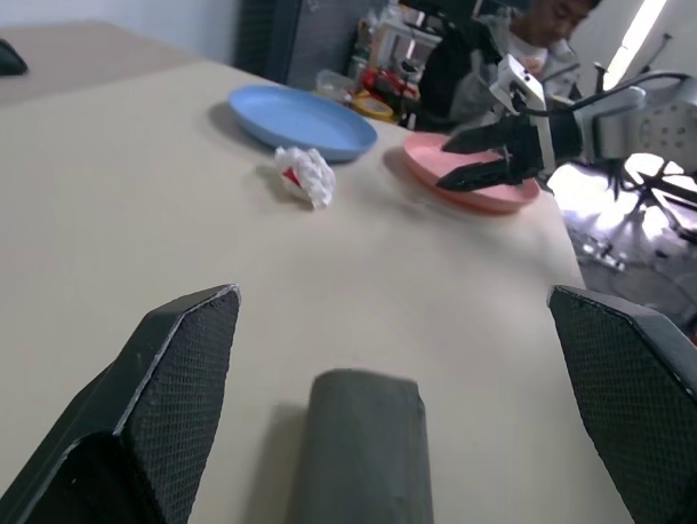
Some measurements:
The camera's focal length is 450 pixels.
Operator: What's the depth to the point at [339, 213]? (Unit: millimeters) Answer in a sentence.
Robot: The camera is separated from the point at [339, 213] by 425 millimeters.
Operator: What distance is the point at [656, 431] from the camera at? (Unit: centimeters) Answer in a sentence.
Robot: The distance from the camera to the point at [656, 431] is 6.6 centimeters.
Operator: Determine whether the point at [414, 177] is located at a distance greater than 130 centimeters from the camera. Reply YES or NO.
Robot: NO
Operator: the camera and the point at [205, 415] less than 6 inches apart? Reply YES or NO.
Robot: YES
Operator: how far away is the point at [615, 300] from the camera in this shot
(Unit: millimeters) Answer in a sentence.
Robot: The distance between the lens and the point at [615, 300] is 82 millimeters.
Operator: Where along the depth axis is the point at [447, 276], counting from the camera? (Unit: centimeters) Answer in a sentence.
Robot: In camera coordinates, the point at [447, 276] has a depth of 38.4 centimeters.
